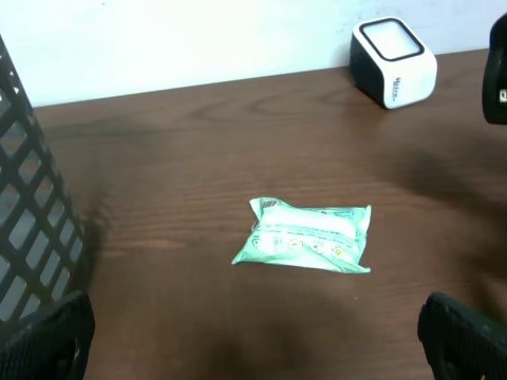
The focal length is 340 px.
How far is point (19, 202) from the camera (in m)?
0.215
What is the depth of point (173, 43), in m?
0.538
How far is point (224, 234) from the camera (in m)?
0.354
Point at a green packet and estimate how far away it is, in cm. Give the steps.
Pixel: (308, 238)
Opposite edges: (253, 231), (366, 239)
Span in the image = √((366 - 253)² + (239 - 231)²) = 113 px
True span ≈ 10.8 cm
Depth = focal length × true span / span in the image = 340 × 10.8 / 113 = 32.5 cm
